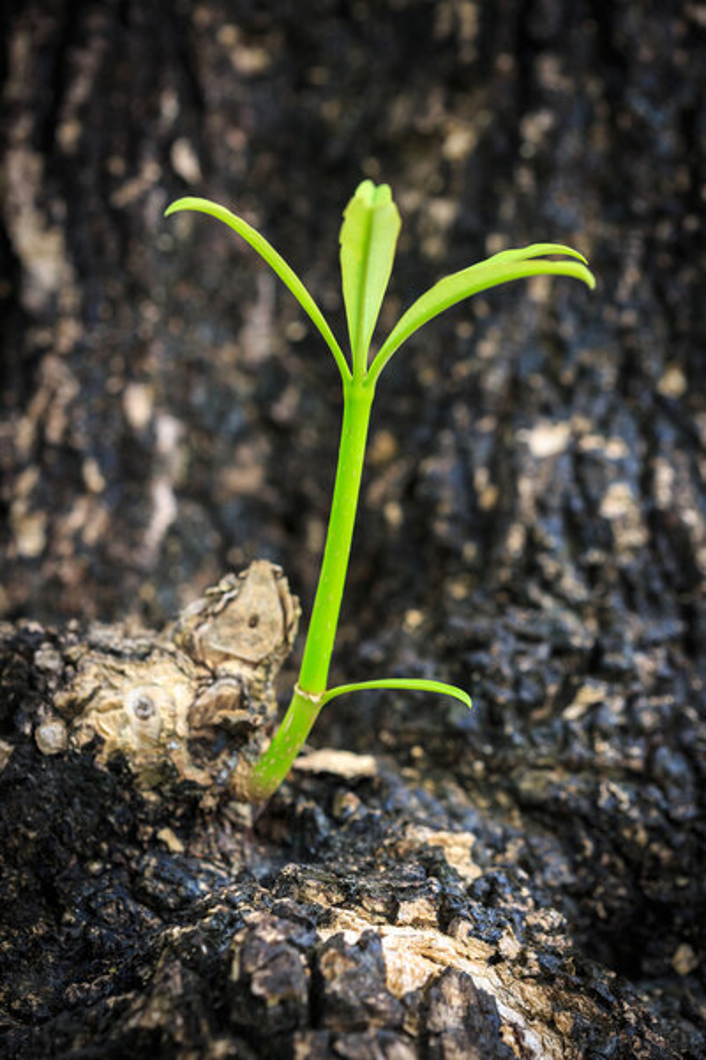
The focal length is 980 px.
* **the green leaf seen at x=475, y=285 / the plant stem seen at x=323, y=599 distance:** 3.4 cm
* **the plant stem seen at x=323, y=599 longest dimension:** 4.3 cm
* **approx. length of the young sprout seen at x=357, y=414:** 6.1 cm
